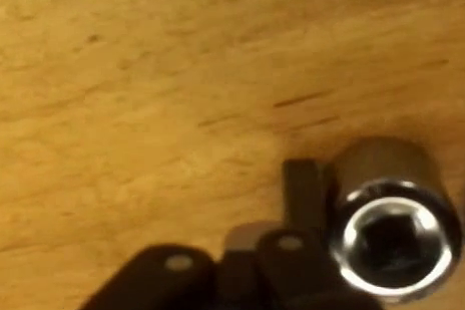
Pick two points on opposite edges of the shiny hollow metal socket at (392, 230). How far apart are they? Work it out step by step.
Real size ~ 3.6 cm
Endpoints: (355, 142), (420, 297)
Apparent size = sqrt((420 - 355)**2 + (297 - 142)**2) = 168 px
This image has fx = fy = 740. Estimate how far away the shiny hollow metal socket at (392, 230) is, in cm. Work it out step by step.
Depth = focal length * real size / apparent size = 740 * 3.6 / 168 = 15.9 cm
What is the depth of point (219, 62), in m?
0.164
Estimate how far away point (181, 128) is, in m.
0.169
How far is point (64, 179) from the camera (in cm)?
17.5
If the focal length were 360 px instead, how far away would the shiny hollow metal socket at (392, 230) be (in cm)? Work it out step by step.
Depth = focal length * real size / apparent size = 360 * 3.6 / 168 = 7.7 cm
